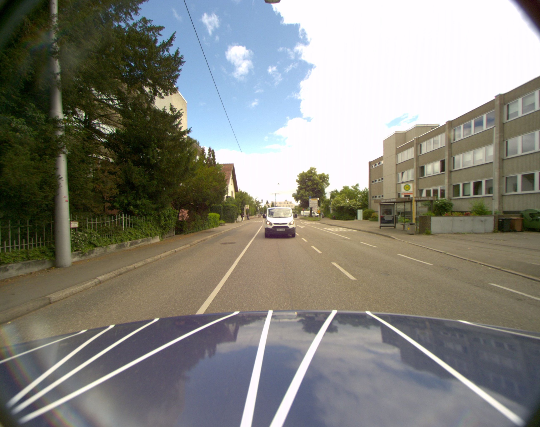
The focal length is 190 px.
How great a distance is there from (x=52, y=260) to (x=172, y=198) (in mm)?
7513

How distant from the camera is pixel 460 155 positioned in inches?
829

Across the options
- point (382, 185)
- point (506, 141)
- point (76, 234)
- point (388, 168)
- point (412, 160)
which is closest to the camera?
point (76, 234)

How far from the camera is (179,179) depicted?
10066mm

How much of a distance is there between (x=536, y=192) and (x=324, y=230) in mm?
16767

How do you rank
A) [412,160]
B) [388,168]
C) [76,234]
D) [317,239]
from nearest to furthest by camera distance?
[76,234] < [317,239] < [412,160] < [388,168]

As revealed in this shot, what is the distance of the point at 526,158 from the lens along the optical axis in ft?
51.2

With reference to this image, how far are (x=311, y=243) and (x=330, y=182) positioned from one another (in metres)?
49.6

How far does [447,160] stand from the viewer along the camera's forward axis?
22303 mm

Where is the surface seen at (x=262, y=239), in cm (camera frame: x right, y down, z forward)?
(-57, 153, 1220)

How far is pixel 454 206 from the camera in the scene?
21888 mm

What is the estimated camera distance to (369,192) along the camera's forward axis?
132 feet

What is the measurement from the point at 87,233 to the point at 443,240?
15.3 m

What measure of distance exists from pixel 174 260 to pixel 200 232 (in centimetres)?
867

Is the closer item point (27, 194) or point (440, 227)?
point (27, 194)

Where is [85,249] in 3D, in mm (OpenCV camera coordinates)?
(-6202, 1118, 6334)

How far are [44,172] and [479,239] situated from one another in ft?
53.3

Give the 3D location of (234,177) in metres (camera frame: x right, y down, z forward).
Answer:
(-8.75, -8.99, 45.41)

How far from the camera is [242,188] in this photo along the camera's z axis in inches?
1983

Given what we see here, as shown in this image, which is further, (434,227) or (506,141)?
(506,141)

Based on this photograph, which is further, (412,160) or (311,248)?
(412,160)

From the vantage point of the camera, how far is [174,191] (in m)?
10.9

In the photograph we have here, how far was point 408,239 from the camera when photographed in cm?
1078
